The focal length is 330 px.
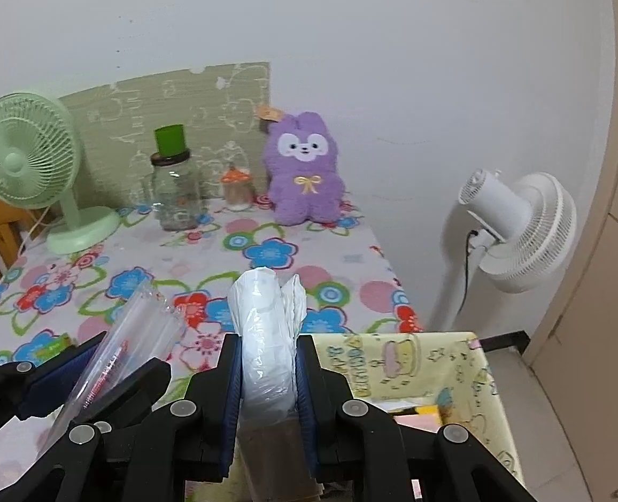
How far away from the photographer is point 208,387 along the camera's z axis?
8.5 cm

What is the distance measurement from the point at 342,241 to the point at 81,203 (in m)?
0.608

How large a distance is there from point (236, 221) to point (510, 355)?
130.5cm

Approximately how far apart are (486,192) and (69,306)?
2.520 feet

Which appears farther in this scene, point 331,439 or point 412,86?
point 412,86

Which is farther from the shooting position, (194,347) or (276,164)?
(276,164)

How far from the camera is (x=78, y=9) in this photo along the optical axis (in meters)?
0.407

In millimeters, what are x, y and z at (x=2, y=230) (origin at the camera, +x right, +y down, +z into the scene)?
(-803, -66, 589)

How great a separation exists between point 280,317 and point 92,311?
1.302 ft

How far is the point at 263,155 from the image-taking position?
0.605 m

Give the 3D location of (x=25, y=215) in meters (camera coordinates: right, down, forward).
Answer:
(-0.683, -0.096, 0.581)

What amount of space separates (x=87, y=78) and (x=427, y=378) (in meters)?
0.766

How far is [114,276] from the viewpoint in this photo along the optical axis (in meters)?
0.453

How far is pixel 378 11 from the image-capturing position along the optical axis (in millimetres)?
525

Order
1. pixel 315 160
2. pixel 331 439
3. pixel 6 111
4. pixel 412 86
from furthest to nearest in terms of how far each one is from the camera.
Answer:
pixel 412 86 → pixel 315 160 → pixel 6 111 → pixel 331 439

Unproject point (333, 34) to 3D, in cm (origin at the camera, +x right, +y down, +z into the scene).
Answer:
(6.2, -42.5, 54.7)

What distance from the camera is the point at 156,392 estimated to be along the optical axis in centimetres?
11.4

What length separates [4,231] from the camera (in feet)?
1.941

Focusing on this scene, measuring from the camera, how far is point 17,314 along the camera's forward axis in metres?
0.358

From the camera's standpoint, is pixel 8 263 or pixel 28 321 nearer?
pixel 28 321

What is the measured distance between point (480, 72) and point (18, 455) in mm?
1033

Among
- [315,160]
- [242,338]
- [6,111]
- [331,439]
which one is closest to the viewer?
[331,439]

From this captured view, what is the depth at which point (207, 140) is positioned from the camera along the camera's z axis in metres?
0.630
